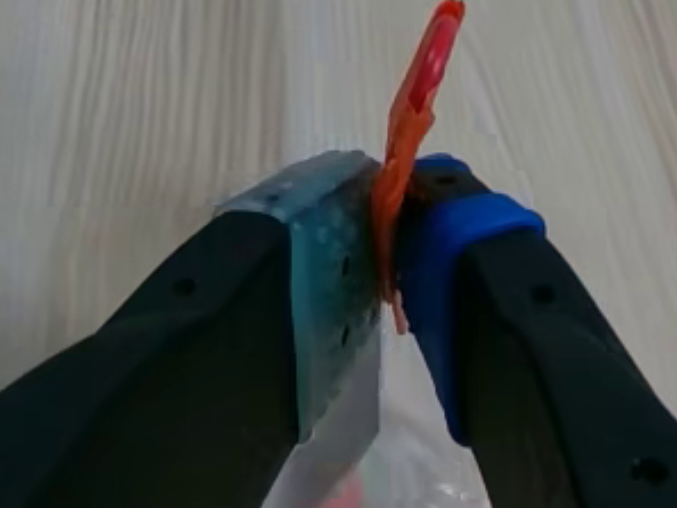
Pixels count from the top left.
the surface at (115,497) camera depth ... 77 mm
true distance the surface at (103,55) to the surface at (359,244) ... 253 mm
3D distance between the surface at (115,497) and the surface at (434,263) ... 47 mm
